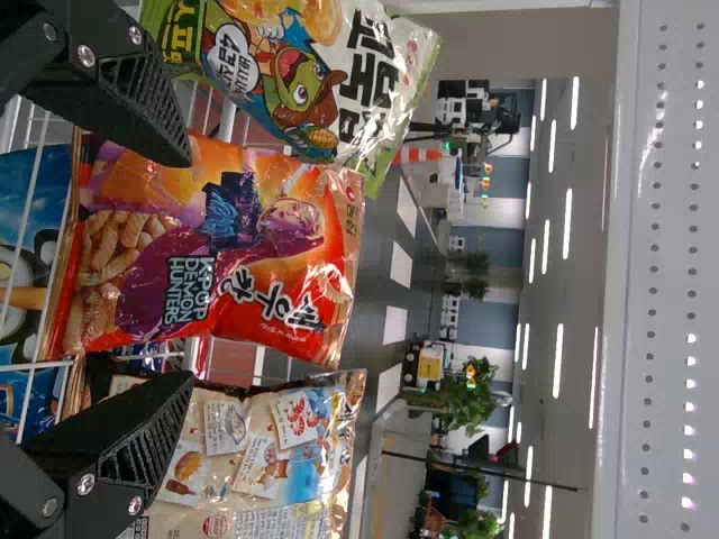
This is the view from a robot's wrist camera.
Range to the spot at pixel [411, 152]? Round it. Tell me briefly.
Its depth is about 403 cm.

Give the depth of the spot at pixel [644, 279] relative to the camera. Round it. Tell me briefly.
Roughly 32 cm.

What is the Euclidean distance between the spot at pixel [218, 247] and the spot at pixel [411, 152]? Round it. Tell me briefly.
That's roughly 390 cm.

